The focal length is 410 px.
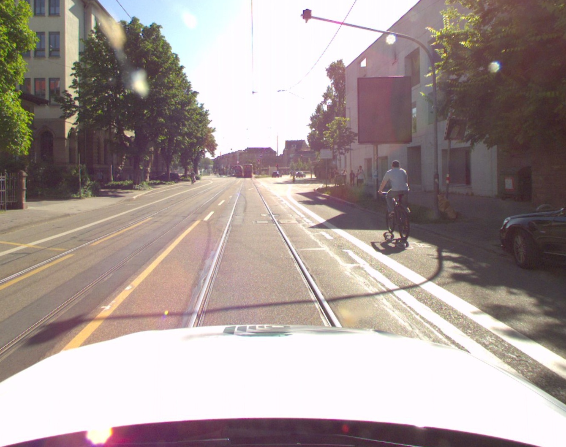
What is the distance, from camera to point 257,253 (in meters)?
7.88

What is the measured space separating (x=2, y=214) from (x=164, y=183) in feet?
123

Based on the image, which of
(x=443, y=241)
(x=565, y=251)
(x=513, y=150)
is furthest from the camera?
(x=513, y=150)

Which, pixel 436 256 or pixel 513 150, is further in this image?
pixel 513 150

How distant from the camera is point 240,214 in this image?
50.5ft

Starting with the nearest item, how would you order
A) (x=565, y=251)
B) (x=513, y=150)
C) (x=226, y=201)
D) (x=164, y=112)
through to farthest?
(x=565, y=251), (x=513, y=150), (x=226, y=201), (x=164, y=112)

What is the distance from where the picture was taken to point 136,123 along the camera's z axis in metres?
32.9

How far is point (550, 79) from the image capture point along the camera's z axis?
11079mm

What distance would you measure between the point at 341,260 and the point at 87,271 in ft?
13.6

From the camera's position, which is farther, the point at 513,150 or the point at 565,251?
the point at 513,150

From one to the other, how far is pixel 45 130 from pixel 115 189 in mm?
8563

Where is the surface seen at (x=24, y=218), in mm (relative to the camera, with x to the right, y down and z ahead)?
(-9654, -200, 14615)

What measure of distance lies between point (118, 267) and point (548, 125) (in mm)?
12973

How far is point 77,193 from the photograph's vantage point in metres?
25.1

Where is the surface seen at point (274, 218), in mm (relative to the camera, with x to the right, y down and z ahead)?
(-371, -198, 14019)

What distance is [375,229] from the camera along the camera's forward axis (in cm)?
1148

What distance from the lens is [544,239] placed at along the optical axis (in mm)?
6457

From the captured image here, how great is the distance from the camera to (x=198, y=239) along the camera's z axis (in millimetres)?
9304

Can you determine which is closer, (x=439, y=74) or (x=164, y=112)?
(x=439, y=74)

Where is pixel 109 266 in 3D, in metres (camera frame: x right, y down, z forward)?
(-2.90, 0.69, 6.71)

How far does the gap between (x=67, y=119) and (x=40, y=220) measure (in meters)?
26.1

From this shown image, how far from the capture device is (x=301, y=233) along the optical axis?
34.2 ft

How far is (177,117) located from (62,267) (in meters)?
33.7
